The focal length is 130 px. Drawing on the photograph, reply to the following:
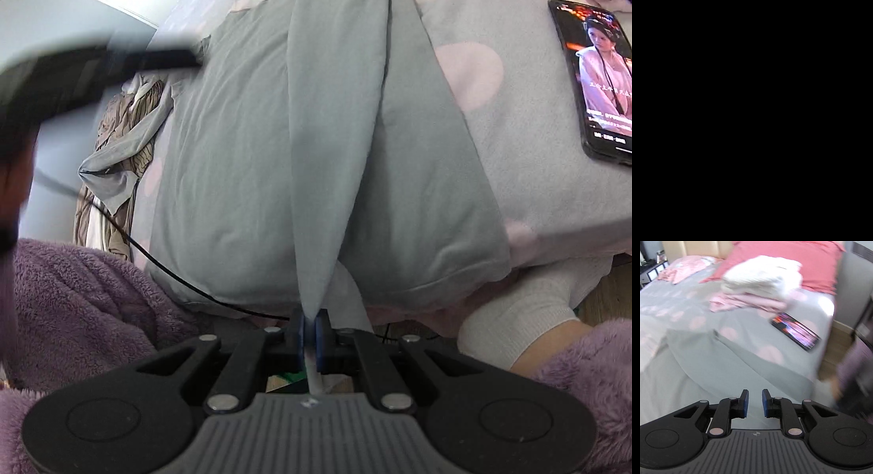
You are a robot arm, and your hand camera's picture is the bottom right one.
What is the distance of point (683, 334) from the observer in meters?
0.42

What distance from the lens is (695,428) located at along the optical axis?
0.06 metres

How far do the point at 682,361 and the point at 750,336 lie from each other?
21.7cm

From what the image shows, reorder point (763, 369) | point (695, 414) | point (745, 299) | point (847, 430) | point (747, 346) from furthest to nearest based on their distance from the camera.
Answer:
1. point (745, 299)
2. point (747, 346)
3. point (763, 369)
4. point (695, 414)
5. point (847, 430)

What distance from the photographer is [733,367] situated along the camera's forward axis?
33.1cm

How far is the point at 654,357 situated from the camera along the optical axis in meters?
0.38

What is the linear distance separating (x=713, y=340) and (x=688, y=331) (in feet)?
0.41

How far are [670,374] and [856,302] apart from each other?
3.722ft

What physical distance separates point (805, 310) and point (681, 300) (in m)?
0.59

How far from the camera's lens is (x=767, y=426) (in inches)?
9.93

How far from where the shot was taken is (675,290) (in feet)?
2.21

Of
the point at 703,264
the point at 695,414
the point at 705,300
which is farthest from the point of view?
the point at 703,264

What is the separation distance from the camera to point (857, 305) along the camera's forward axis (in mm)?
714

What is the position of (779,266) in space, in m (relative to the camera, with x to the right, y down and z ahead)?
(0.077, -0.313, 0.381)

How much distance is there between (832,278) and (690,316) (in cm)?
66.2

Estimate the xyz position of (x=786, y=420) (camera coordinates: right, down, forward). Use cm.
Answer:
(1.7, 3.6, 6.9)

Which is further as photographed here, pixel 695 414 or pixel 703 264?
pixel 703 264

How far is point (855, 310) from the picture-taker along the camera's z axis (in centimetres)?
75.4

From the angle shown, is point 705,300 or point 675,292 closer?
point 705,300

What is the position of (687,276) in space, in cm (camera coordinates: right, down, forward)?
(-51.6, -60.6, 76.9)

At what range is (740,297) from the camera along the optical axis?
0.44 metres

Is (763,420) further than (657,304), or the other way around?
(657,304)

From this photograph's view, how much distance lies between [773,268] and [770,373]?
342mm
